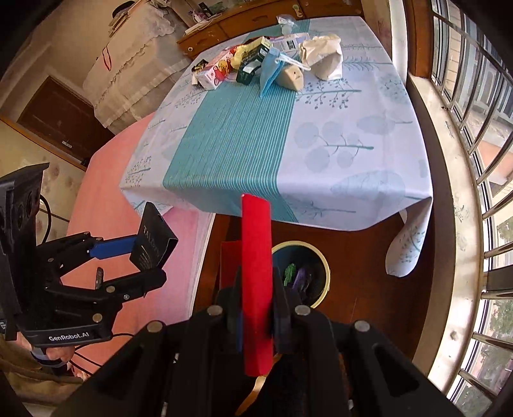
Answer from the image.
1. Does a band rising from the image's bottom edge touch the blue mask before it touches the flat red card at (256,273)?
No
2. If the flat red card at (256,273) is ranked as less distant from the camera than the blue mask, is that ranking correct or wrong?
Correct
